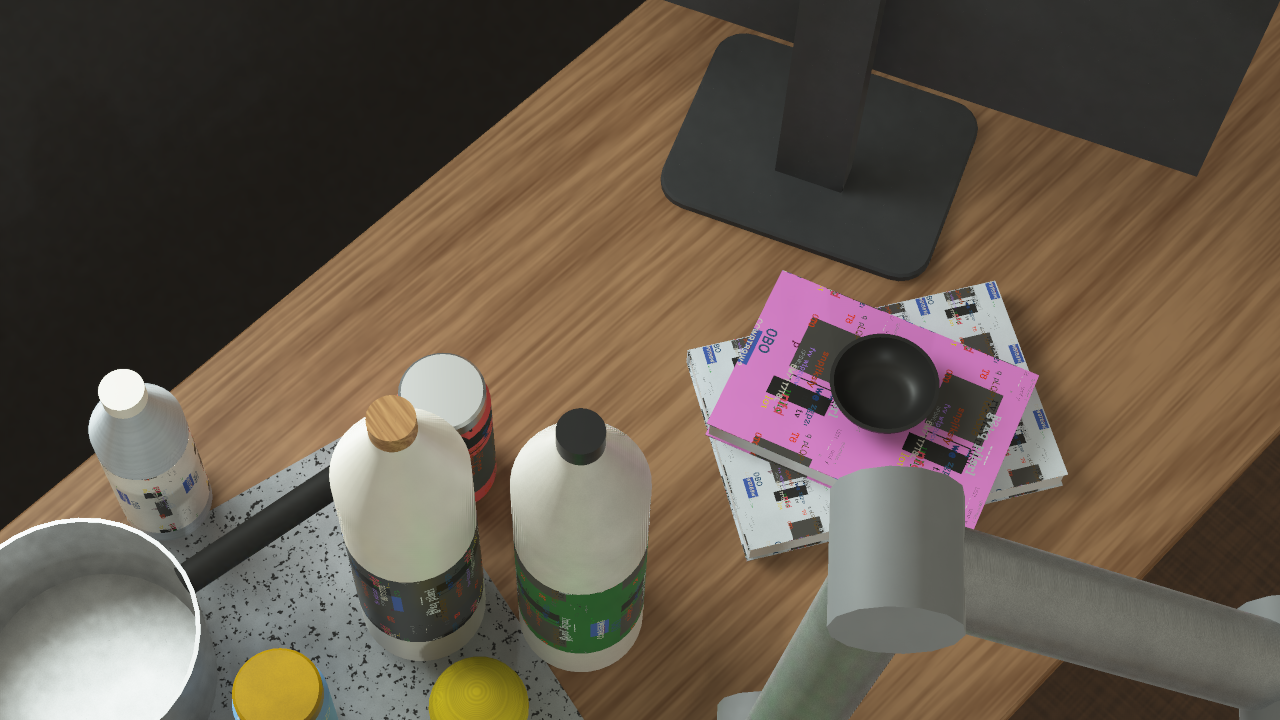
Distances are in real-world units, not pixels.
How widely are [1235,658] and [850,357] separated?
1.743ft

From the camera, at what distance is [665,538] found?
1630 mm

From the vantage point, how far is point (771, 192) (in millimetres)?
1750

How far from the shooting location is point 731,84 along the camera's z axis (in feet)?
5.88

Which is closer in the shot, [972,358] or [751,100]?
[972,358]

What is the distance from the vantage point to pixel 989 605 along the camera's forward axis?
106.7 cm

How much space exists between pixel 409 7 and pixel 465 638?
2.091 ft

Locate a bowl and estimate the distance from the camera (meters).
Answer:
(884, 383), 1.639 meters

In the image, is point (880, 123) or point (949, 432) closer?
point (949, 432)

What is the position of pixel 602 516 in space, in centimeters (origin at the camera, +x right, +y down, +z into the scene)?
(-2.3, 9.5, 136.2)

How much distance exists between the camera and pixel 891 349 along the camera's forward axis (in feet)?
5.37

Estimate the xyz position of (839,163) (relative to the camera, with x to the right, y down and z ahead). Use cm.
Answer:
(15.2, -15.0, 171.5)

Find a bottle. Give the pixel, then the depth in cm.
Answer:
(149, 456), 150.1 cm

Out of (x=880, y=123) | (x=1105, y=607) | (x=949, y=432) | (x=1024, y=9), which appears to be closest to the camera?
(x=1105, y=607)

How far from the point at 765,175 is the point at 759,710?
59.2 cm

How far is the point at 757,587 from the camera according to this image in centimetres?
161.5

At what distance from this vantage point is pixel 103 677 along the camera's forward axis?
1.57 metres

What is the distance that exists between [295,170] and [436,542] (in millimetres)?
694

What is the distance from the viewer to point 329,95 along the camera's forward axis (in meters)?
1.96
